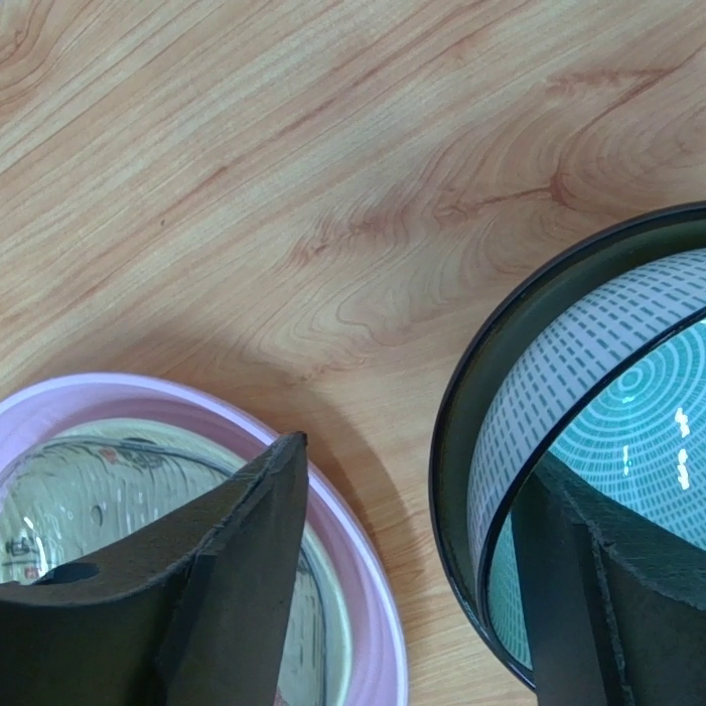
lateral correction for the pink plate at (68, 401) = left
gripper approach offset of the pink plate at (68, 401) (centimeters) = 5
